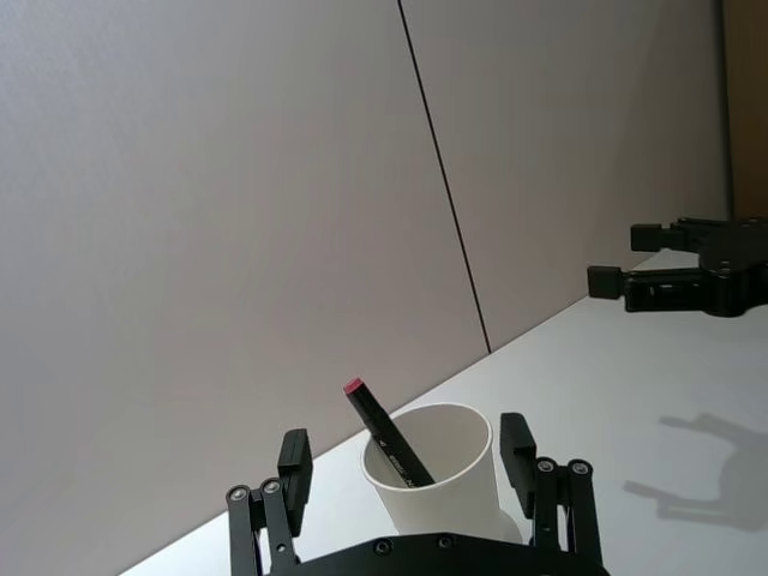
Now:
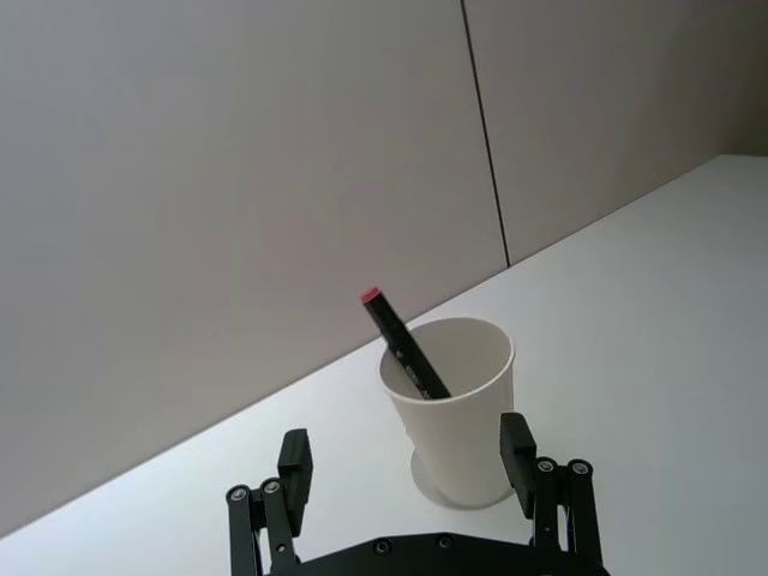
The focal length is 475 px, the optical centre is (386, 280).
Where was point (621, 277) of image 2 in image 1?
[595, 359]
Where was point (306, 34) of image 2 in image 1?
[291, 150]
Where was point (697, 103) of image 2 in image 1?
[647, 197]
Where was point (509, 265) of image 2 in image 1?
[490, 352]
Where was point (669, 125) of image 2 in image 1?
[624, 216]
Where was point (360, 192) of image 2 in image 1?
[342, 287]
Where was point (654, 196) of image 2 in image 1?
hidden
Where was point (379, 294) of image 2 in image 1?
[362, 384]
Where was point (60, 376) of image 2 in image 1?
[37, 482]
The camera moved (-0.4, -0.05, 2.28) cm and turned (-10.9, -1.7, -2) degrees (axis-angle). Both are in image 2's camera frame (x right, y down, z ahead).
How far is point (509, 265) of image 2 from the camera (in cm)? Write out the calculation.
Same point in image 1: (490, 352)
Lens distortion: small
Without the rotation = (490, 352) rotated by (10.9, 1.7, 2) degrees = (503, 265)
Shift in x = 503 − 509 = -6 px, too small to triangulate
Depth ≈ 60.5 cm
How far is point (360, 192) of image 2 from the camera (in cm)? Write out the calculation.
Same point in image 1: (342, 287)
Lens distortion: small
Without the rotation = (342, 287) rotated by (10.9, 1.7, 2) degrees = (357, 195)
Shift in x = 357 − 360 = -3 px, too small to triangulate
Depth ≈ 48.5 cm
